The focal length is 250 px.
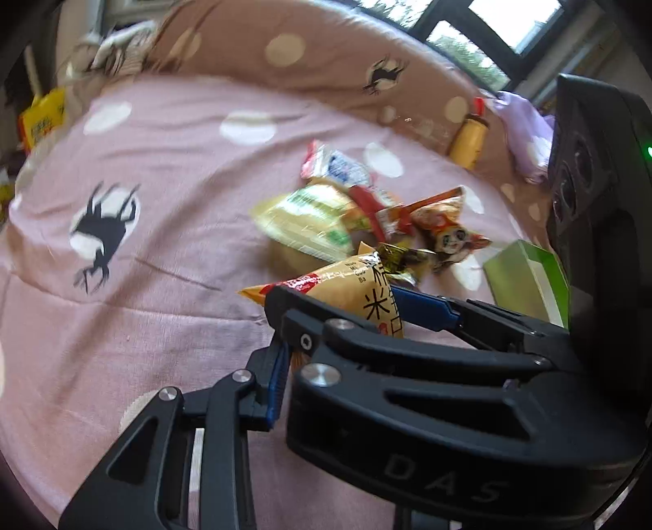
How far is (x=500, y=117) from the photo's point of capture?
445 millimetres

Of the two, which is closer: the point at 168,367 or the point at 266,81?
the point at 168,367

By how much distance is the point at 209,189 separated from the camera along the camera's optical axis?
0.198m

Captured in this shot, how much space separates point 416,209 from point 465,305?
0.185 metres

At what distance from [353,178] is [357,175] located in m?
0.013

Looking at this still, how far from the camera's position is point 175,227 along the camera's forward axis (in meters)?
0.172

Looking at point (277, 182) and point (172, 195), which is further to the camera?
point (277, 182)

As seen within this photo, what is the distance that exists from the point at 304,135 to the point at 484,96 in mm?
556

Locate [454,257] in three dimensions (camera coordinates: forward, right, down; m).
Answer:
(0.252, 0.143, -0.011)

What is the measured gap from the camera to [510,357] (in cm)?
5.1

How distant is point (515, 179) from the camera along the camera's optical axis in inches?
21.99

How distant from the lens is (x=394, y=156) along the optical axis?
358 millimetres

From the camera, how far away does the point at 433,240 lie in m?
0.269

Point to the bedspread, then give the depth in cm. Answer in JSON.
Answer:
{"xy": [162, 183], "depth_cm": 18.5}

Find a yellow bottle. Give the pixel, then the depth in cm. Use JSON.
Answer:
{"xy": [468, 139], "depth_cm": 46.1}

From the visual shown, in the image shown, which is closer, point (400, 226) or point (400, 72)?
point (400, 226)

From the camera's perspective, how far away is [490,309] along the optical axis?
11.9 cm

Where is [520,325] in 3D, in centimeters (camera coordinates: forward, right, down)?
(9.1, 9.3, 2.8)

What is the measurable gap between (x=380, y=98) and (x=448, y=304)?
0.470 meters

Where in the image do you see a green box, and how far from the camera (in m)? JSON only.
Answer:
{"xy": [530, 282], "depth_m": 0.236}
